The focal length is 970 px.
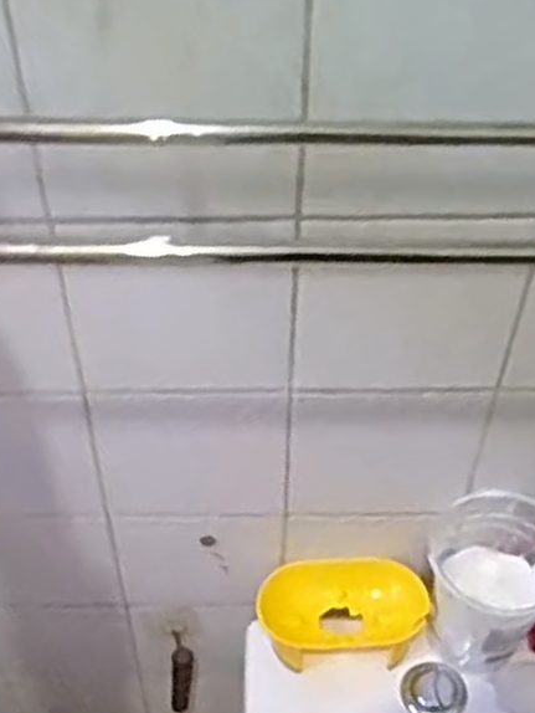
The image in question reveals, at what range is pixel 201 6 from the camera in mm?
540

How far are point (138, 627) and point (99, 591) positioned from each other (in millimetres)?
85

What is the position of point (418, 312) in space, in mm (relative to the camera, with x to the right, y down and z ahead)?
(105, -29, 690)

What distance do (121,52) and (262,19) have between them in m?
0.08

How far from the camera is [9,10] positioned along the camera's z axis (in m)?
0.53

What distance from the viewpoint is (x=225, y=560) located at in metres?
0.89

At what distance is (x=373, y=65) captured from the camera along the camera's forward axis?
0.54 meters

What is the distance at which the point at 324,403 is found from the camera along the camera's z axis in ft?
2.48

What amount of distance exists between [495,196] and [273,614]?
434 millimetres

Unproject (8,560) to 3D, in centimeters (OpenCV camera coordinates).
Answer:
(-24.7, 19.3, 89.8)

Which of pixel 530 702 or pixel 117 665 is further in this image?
pixel 117 665

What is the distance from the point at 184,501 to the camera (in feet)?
2.75

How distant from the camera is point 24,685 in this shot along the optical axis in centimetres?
108.2

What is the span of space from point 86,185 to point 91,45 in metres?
0.09

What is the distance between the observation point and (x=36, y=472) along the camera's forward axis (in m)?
0.80

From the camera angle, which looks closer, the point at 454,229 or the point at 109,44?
the point at 109,44

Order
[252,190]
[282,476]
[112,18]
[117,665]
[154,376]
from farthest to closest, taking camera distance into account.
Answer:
1. [117,665]
2. [282,476]
3. [154,376]
4. [252,190]
5. [112,18]

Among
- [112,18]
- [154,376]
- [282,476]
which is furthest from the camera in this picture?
[282,476]

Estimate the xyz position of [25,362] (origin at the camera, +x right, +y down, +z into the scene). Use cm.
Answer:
(-17.7, 0.5, 71.1)

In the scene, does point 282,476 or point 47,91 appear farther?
point 282,476

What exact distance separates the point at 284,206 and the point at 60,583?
1.591 feet

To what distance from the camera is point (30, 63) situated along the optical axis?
0.55m

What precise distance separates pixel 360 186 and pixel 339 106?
0.06m
